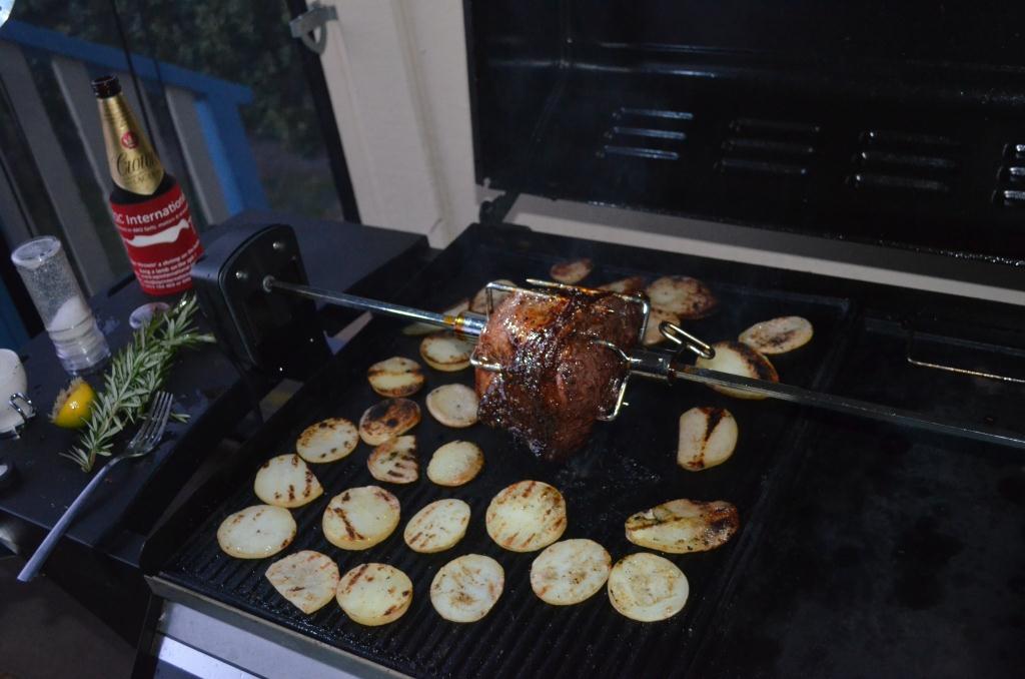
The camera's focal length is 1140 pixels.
Query: Is the width of the roast beef on spit above 20 cm? Yes or no?
Result: no
Query: Does the width of the beer bottle exceed 9.1 cm? Yes or no?
Result: no
Query: What's the camera depth reading for the roast beef on spit?
Result: The depth is 85.9 cm.
